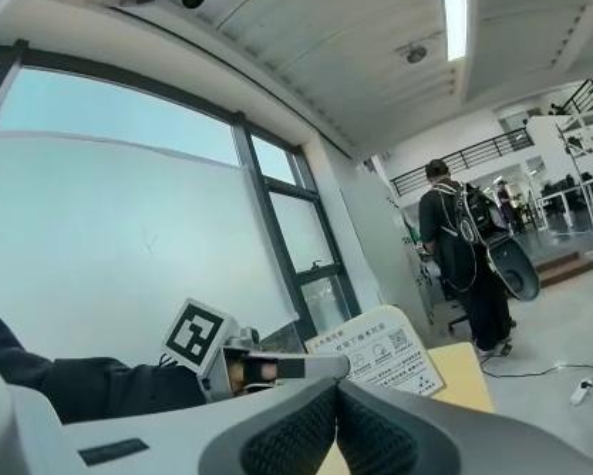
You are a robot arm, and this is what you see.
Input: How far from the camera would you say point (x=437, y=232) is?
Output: About 1.317 m
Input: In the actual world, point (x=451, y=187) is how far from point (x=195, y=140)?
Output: About 1.816 m
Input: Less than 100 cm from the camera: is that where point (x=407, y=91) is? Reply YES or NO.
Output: NO
